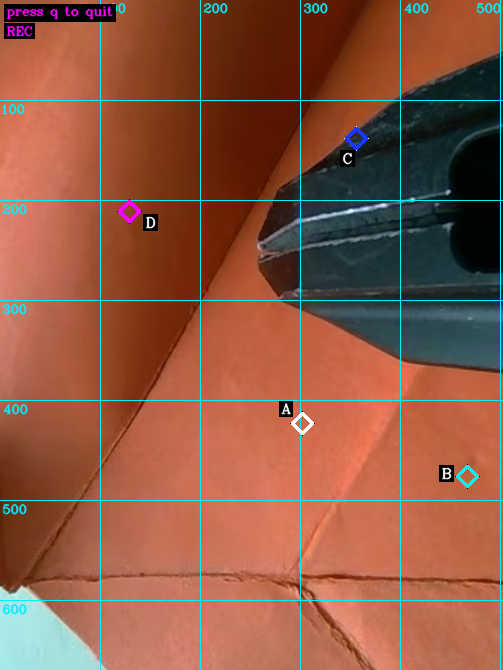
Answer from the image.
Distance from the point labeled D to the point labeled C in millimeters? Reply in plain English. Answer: approx 44 mm
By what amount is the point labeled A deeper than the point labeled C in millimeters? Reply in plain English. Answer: by 31 mm
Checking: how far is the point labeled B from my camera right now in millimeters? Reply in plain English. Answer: Approximately 87 mm.
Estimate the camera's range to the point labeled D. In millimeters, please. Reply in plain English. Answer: Looks like 100 mm.
